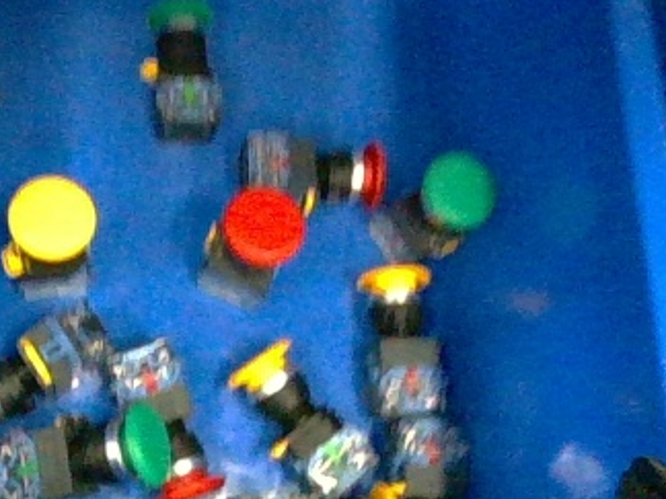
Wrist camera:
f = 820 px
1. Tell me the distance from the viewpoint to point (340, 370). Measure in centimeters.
~42.9 centimeters.
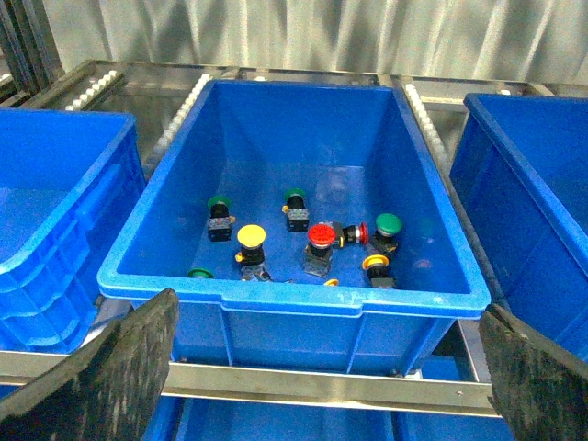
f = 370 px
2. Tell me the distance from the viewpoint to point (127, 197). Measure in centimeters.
~54.2 centimeters.
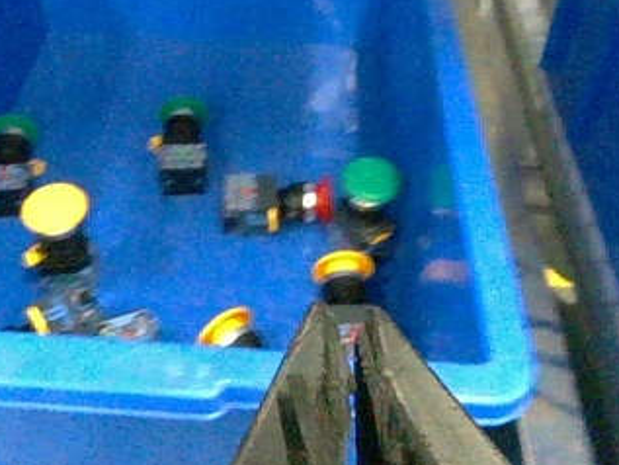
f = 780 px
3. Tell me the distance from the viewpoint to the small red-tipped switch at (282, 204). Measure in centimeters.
~56.8 centimeters.
